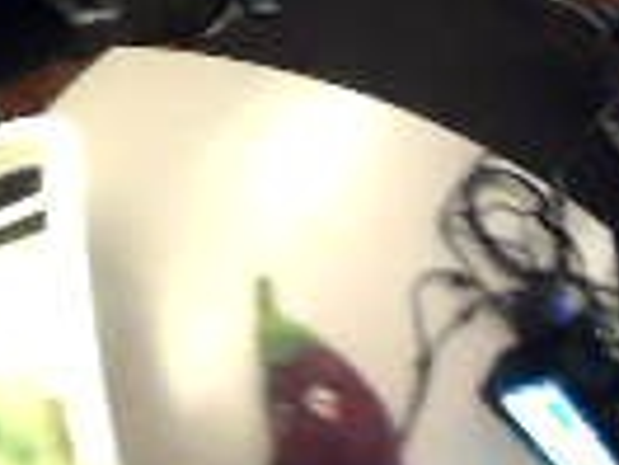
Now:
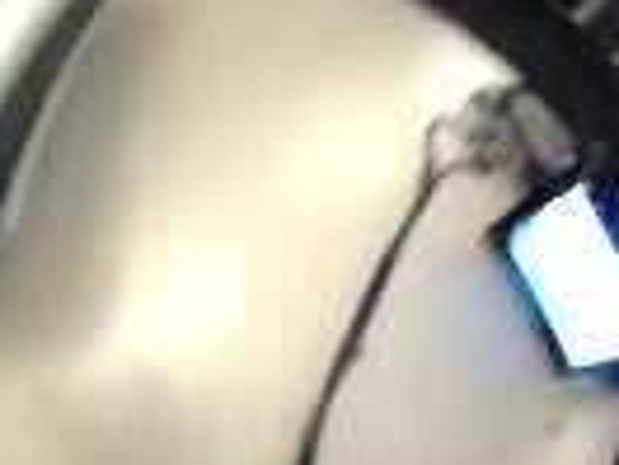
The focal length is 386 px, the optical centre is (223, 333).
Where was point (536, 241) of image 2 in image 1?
[525, 404]
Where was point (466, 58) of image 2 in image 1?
[422, 145]
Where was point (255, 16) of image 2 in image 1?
[215, 212]
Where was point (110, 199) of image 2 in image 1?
out of view
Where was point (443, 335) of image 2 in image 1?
out of view
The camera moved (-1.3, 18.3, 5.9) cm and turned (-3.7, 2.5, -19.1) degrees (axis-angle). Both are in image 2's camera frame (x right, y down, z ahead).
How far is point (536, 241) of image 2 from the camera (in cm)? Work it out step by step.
In image 1: (525, 404)
Lens distortion: too large to triangulate
Depth by eye ≈ 20.8 cm
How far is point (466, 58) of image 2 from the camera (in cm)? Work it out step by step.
In image 1: (422, 145)
Lens distortion: too large to triangulate
Depth by eye ≈ 34.1 cm
